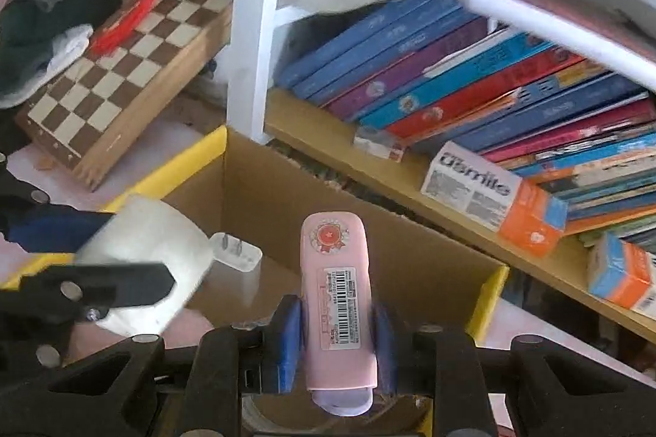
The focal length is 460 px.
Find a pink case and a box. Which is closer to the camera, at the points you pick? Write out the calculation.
Pink case: pixel (341, 357), depth ≈ 13.1 cm
Box: pixel (635, 280), depth ≈ 36.2 cm
Compare the depths: 13.1 < 36.2
Closer to the camera: pink case
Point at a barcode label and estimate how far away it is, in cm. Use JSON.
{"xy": [341, 310], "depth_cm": 13.9}
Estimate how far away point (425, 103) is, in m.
0.461
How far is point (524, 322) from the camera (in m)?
0.403
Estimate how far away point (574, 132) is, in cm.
38.8
